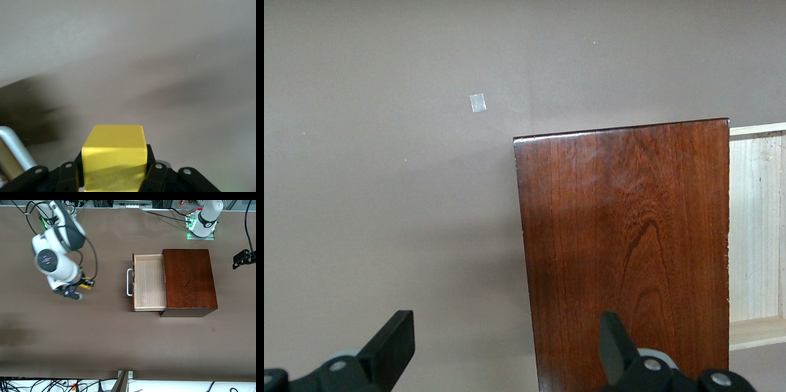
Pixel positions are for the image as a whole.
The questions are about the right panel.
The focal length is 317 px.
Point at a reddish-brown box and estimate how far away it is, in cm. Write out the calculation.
Location: (623, 245)
Edges: (527, 271), (728, 254)
Span in the image = sqrt((728 - 527)^2 + (271 - 254)^2) = 202 px
True span ≈ 25.2 cm
Depth = focal length * true span / span in the image = 317 * 25.2 / 202 = 39.5 cm
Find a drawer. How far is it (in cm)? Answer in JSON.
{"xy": [758, 229], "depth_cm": 48.8}
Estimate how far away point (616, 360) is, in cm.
11.8
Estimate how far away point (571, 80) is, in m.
0.56
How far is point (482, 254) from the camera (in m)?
0.60
